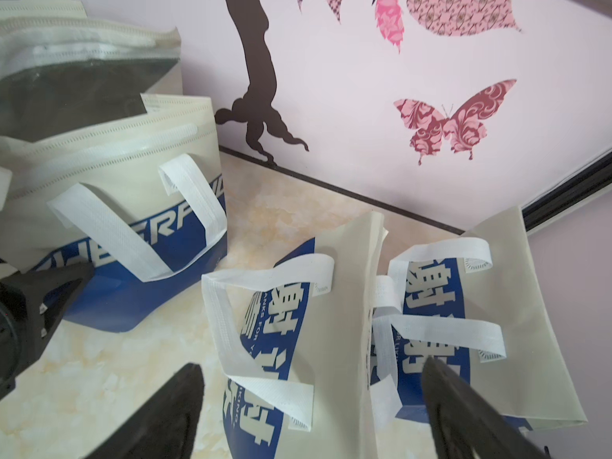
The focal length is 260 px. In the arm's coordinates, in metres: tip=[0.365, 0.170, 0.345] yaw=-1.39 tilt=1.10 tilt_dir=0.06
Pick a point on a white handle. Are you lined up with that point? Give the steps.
White handle: at (82, 211)
Where the gripper would land if lowered straight down: (277, 401)
Offset right in the picture ≈ -0.160 m
Offset up in the picture ≈ 0.110 m
Picture right, in the arm's axes = (cos(yaw), sin(yaw)) = (cos(-1.39), sin(-1.39)) = (0.180, -0.984)
Picture up, in the arm's axes = (-sin(yaw), cos(yaw)) = (0.984, 0.180)
Move = offset right × picture right + offset up × picture up = -0.160 × (0.180, -0.984) + 0.110 × (0.984, 0.180) = (0.079, 0.177) m
New position = tip + move = (0.365, 0.170) + (0.079, 0.177) = (0.444, 0.347) m
Length of the move = √(0.079² + 0.177²) = 0.194 m
Lined up (within 0.02 m)? 0.194 ≥ 0.02, so no
